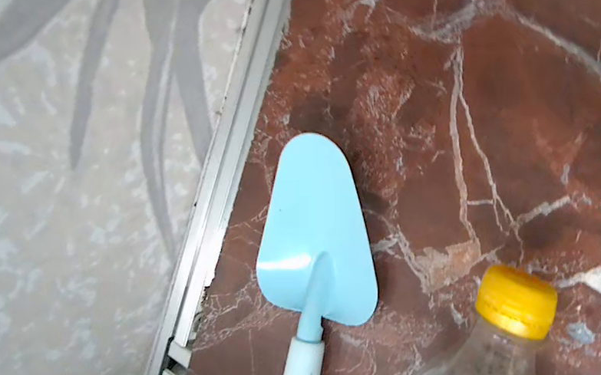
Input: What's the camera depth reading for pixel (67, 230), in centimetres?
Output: 34.4 cm.
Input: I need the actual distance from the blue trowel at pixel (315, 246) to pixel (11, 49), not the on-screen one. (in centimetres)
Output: 17.3 cm.
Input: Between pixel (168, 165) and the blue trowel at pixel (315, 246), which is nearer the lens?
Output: The blue trowel at pixel (315, 246).
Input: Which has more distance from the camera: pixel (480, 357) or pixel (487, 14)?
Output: Pixel (487, 14).
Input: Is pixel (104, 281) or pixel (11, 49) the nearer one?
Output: Pixel (11, 49).
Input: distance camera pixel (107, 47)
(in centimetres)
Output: 31.9 cm.
